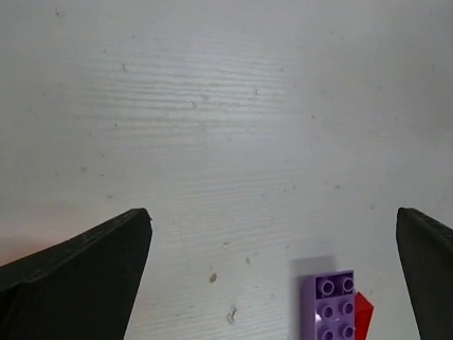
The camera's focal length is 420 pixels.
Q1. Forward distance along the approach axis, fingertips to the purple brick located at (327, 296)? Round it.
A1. 3cm.

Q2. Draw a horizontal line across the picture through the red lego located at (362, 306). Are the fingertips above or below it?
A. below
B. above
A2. B. above

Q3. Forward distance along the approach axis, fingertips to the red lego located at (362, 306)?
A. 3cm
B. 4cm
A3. A. 3cm

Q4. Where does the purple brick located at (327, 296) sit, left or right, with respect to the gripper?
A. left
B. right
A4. B. right

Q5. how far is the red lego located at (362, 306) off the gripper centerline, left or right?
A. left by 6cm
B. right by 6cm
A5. B. right by 6cm

